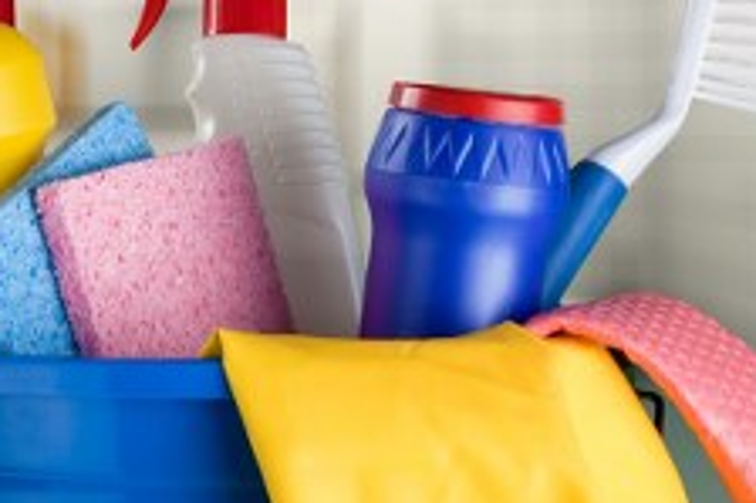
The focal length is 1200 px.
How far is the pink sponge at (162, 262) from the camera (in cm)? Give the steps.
Edges: (59, 289), (267, 233)
True size: about 5.5 cm
Size in the image = sqrt((267 - 59)^2 + (289 - 233)^2) = 215 px
Distance from the camera = focal length * true size / size in the image = 1200 * 5.5 / 215 = 30.7 cm
